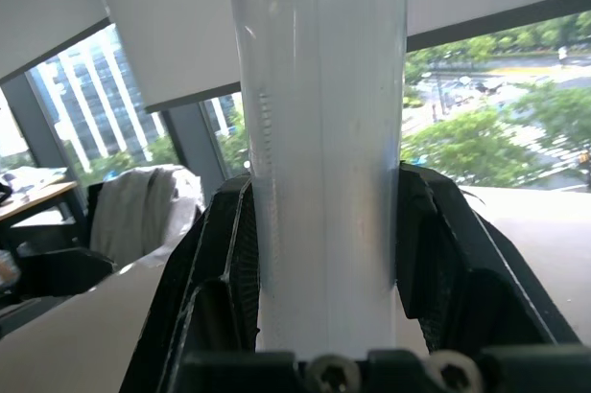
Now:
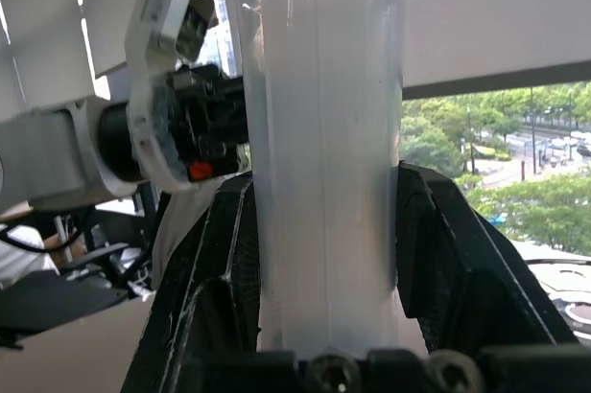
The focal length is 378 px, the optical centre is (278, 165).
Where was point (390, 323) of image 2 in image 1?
on the gripper
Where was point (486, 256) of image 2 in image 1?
on the gripper
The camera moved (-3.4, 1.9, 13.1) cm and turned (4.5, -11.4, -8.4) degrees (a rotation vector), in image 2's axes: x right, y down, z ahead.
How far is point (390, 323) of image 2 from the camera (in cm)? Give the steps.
In image 1: it moves with the camera, so can't triangulate
Depth ≈ 9.1 cm
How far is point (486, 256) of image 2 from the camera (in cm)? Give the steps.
In image 1: it moves with the camera, so can't triangulate
Depth ≈ 6.1 cm
